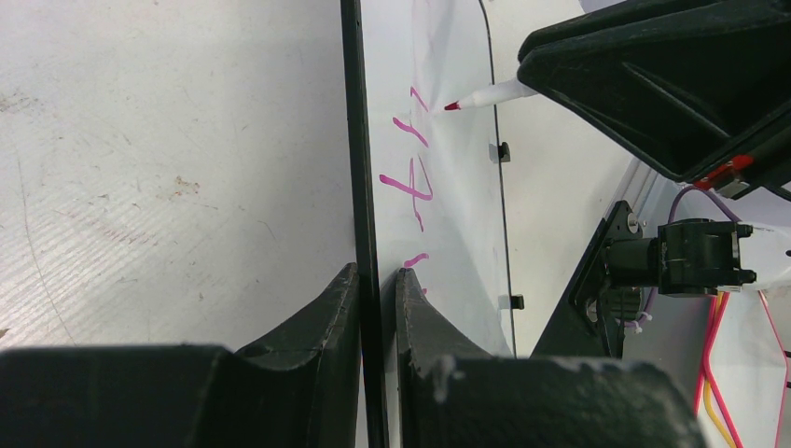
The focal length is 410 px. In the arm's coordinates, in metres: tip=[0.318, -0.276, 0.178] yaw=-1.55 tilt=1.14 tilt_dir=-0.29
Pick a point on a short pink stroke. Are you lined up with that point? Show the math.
Short pink stroke: pixel (405, 128)
Going straight down, the gripper lands at: (257, 283)
Gap right in the image ≈ 0.015 m
Gap up in the image ≈ 0.063 m
Image right, in the arm's axes = (cos(yaw), sin(yaw)) = (cos(-1.55), sin(-1.55)) = (0.021, -1.000)
Image up, in the arm's axes = (-sin(yaw), cos(yaw)) = (1.000, 0.021)
Move = gap right × image right + gap up × image up = 0.015 × (0.021, -1.000) + 0.063 × (1.000, 0.021) = (0.063, -0.014) m
Target = tip + move = (0.318, -0.276) + (0.063, -0.014) = (0.381, -0.290) m
Length of the move = √(0.063² + (-0.014)²) = 0.065 m
Lined up (within 0.02 m)? 0.065 ≥ 0.02, so no
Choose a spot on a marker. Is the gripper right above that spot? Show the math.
Marker: pixel (506, 91)
Going straight down, the gripper lands at: (257, 283)
Gap right in the image ≈ 0.057 m
Gap up in the image ≈ 0.084 m
Image right, in the arm's axes = (cos(yaw), sin(yaw)) = (cos(-1.55), sin(-1.55)) = (0.021, -1.000)
Image up, in the arm's axes = (-sin(yaw), cos(yaw)) = (1.000, 0.021)
Move = gap right × image right + gap up × image up = 0.057 × (0.021, -1.000) + 0.084 × (1.000, 0.021) = (0.085, -0.055) m
Target = tip + move = (0.318, -0.276) + (0.085, -0.055) = (0.403, -0.331) m
Length of the move = √(0.085² + (-0.055)²) = 0.101 m
Lined up (within 0.02 m)? 0.101 ≥ 0.02, so no
